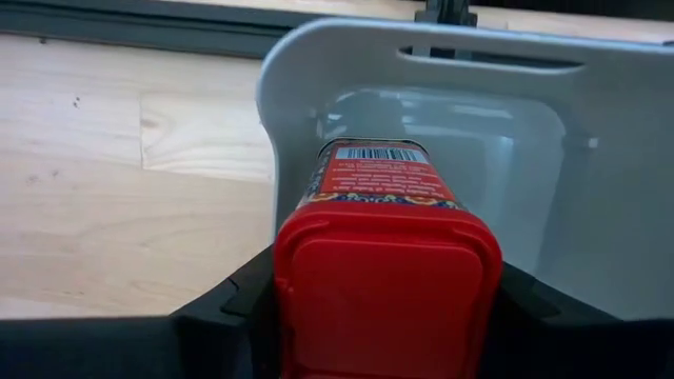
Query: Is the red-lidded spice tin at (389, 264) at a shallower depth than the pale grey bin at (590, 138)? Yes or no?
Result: yes
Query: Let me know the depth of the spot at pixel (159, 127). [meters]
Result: 0.181
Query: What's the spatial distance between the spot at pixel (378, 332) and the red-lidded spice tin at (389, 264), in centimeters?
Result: 1.6
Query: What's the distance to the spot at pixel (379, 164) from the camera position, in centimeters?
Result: 9.8
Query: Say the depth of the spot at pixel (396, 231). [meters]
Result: 0.066
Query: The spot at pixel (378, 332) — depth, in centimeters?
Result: 7.0
